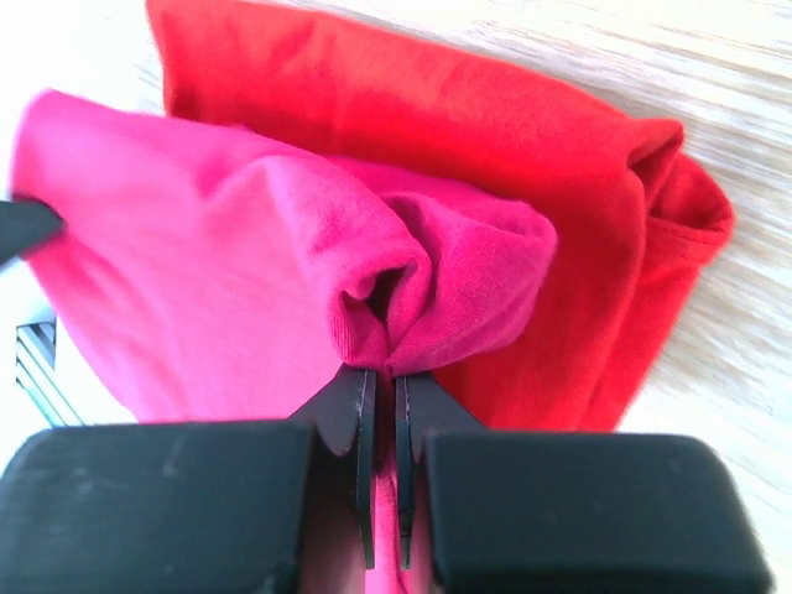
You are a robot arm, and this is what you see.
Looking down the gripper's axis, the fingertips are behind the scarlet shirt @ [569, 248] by 2.3 cm.
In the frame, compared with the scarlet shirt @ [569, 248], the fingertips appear lower.
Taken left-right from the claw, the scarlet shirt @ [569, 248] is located 5.5 cm to the right.
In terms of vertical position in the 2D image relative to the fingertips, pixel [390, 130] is further up.
